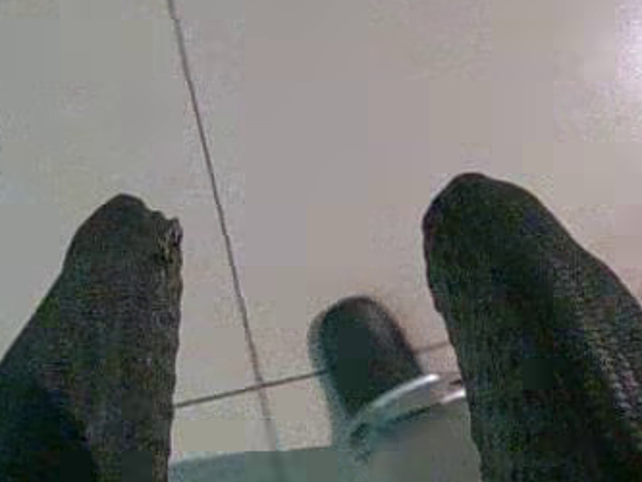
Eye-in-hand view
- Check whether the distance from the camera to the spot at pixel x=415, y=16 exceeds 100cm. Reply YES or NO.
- NO
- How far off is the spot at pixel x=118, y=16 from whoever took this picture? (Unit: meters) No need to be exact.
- approx. 0.66m
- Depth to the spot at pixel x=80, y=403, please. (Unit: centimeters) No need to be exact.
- approx. 7cm
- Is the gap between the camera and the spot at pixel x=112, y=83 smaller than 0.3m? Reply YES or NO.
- NO
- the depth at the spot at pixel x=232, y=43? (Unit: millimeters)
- approx. 660mm
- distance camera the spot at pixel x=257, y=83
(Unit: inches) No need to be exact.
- approx. 26in
